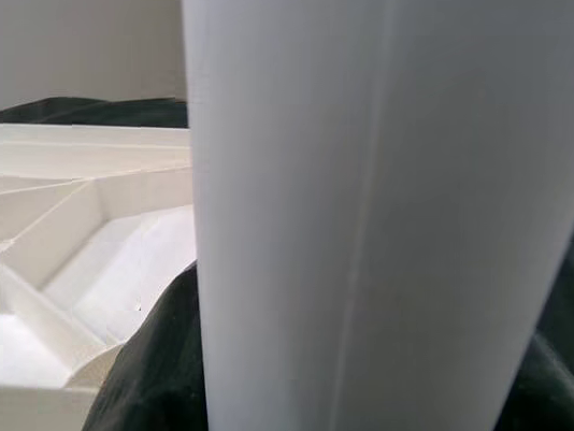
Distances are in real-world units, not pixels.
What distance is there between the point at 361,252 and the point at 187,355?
0.03 m

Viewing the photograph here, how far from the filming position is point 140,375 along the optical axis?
0.190 feet

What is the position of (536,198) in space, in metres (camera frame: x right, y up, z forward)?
(0.028, 0.002, 0.049)

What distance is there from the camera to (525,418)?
5.9 centimetres

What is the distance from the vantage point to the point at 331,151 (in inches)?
1.83

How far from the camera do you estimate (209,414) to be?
60mm

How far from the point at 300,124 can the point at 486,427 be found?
0.05 m

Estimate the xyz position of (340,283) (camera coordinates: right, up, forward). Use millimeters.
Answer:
(6, -8, 52)

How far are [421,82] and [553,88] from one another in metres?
0.01

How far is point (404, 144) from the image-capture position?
1.77 inches

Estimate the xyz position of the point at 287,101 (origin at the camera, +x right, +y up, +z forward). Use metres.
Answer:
(0.000, 0.012, 0.047)

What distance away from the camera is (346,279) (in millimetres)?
52

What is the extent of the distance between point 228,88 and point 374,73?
0.02 meters

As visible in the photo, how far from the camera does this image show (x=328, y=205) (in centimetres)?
4.9

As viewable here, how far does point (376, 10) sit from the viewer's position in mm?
41

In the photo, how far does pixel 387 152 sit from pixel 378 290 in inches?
0.66

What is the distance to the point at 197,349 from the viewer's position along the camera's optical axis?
6.1 centimetres
